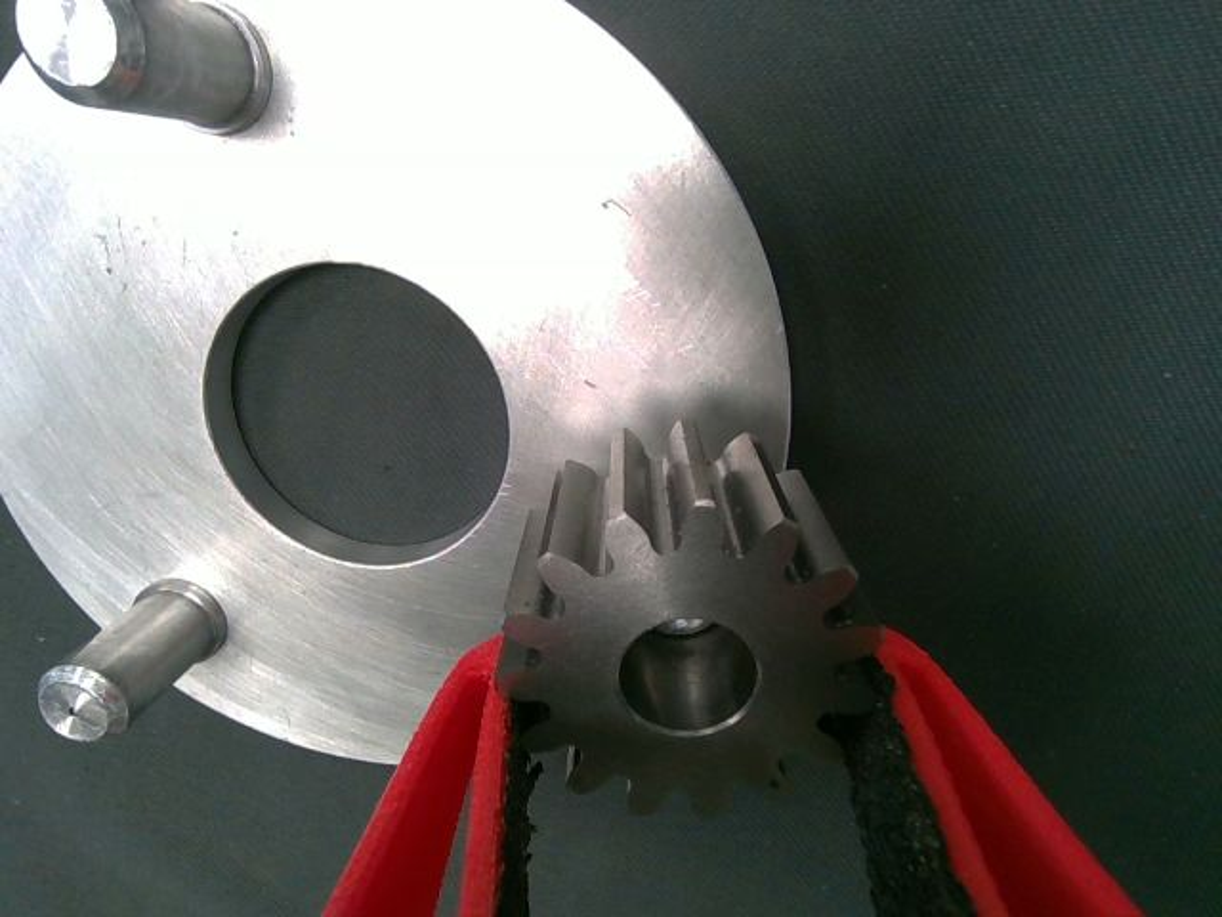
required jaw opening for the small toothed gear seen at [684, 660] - 3.8 centimeters
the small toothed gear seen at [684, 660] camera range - 8.7 centimeters
